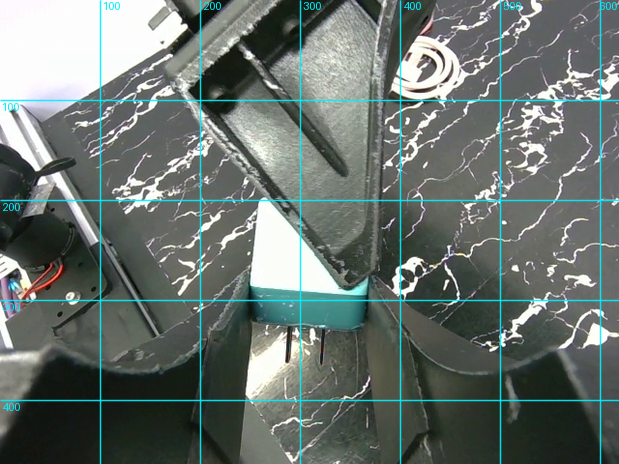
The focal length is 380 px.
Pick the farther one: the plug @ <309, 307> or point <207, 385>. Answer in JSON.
{"answer": "plug @ <309, 307>"}
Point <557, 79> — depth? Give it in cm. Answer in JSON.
{"answer_cm": 44.4}
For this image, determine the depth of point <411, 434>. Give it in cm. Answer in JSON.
{"answer_cm": 7.7}
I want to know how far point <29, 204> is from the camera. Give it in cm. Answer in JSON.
{"answer_cm": 35.6}
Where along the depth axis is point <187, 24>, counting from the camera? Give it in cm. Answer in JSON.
{"answer_cm": 10.8}
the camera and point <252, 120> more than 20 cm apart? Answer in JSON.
{"answer": false}
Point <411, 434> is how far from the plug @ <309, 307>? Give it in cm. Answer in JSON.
{"answer_cm": 5.9}
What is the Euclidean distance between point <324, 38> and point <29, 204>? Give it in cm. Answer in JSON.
{"answer_cm": 36.5}
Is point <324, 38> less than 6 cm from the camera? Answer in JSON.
{"answer": false}
